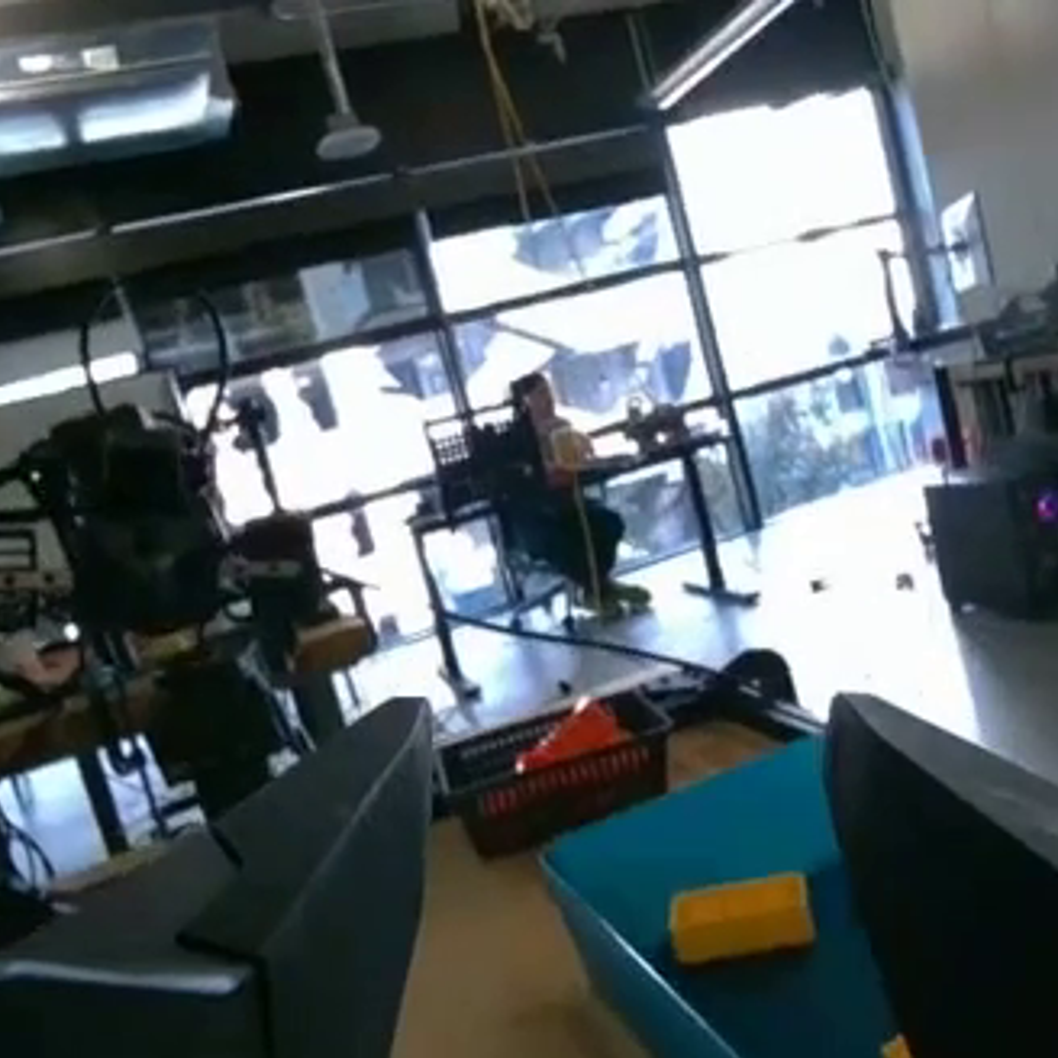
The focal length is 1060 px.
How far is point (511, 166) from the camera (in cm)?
457.5
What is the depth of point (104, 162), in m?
4.258
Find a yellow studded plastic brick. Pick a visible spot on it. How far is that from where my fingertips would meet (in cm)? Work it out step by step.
Where the fingertips would meet: pixel (658, 758), depth: about 10.9 cm
Yellow studded plastic brick: pixel (737, 920), depth: about 48.5 cm
Forward = object depth - fingertip depth = 48.5 - 10.9 = 37.6 cm
Right of the fingertips: about 7.3 cm
Down from the fingertips: about 13.9 cm
Total distance = sqrt(forward^2 + right^2 + down^2) = sqrt(37.6^2 + 7.3^2 + 13.9^2) = 40.7 cm
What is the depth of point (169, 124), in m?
4.073
